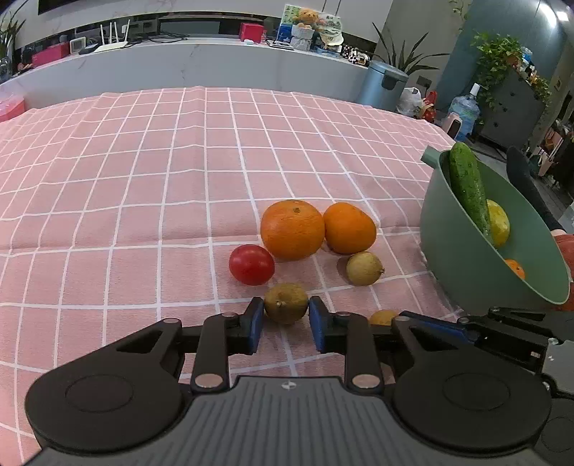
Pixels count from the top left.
1. Camera-to-tomato seen at <252, 264> range?
6.7 in
2. Camera-to-surface at <66, 259> range?
6.0 in
3. Camera-to-pink checked cloth seen at <144, 222> range?
7.5 in
